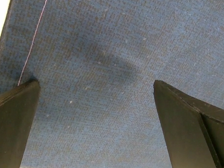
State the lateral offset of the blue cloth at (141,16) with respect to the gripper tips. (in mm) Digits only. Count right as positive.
35

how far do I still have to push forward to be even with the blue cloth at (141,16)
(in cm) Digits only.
3.7

